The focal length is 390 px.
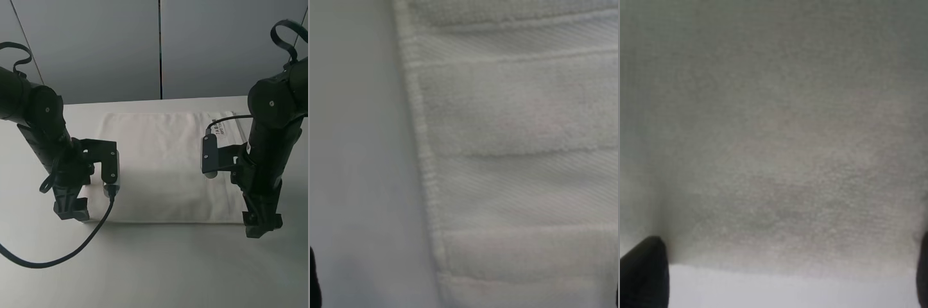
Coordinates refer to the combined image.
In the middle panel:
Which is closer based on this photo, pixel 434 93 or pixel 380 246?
pixel 434 93

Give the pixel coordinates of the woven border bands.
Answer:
(539,174)

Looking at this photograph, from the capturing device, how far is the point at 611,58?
113mm

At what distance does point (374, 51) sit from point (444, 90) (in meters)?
0.024

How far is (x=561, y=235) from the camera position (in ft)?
0.446

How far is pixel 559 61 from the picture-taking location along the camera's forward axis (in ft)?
0.374

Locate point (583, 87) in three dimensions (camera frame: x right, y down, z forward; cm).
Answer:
(3.5, -2.0, 11.6)

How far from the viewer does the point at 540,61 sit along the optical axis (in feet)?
0.375

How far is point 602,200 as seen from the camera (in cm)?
13.2

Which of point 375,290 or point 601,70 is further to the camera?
point 375,290

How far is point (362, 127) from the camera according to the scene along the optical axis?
12.7 cm

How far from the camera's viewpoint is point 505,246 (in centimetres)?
13.8

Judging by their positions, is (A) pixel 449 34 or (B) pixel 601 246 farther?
(B) pixel 601 246

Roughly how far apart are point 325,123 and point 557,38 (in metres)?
0.077

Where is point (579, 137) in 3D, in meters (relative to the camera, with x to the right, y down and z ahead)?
(0.036, -0.005, 0.122)

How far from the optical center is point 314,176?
0.444 ft

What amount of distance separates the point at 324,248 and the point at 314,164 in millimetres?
35
